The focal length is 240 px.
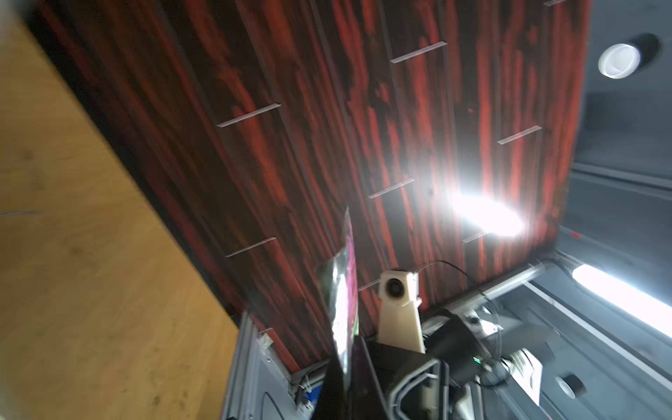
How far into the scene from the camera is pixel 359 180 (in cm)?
51.7

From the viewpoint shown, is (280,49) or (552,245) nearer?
(280,49)

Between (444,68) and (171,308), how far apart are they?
0.63 metres

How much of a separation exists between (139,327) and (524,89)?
0.81 m

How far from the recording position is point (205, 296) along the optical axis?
17.55 inches

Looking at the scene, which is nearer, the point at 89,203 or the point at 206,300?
the point at 89,203

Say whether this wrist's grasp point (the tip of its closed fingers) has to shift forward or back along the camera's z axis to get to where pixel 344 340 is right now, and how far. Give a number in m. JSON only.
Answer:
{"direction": "back", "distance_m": 0.023}

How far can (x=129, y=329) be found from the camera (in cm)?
28.0

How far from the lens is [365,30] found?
16.53 inches

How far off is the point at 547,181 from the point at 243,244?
79.5 centimetres

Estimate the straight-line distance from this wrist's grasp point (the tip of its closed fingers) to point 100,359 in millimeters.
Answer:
302

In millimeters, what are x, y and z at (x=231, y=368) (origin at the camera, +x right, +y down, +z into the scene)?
(-213, 273, 442)

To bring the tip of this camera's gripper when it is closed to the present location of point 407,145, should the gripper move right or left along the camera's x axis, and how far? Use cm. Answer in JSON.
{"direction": "right", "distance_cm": 13.8}

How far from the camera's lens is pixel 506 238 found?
0.68 m

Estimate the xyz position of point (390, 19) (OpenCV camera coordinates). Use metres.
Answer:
(0.082, -0.325, 0.423)

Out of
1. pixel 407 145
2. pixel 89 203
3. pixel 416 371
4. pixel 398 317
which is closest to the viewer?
pixel 416 371

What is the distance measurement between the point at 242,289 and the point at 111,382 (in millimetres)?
305

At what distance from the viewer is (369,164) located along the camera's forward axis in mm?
510

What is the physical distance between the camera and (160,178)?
0.42m

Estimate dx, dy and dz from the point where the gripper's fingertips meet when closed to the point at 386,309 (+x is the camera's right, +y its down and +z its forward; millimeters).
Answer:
(47, 51, 167)

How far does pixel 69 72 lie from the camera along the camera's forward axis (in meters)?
0.35

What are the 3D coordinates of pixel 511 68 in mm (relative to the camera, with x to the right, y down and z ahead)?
(357, -292, 505)

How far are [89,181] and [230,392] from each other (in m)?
0.37

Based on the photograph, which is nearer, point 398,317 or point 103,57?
point 398,317

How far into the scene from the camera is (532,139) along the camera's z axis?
0.58 metres

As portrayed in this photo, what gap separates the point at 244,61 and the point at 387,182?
346mm

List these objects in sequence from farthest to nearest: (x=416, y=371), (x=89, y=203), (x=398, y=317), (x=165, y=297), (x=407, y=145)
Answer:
(x=407, y=145) > (x=165, y=297) > (x=89, y=203) > (x=398, y=317) > (x=416, y=371)
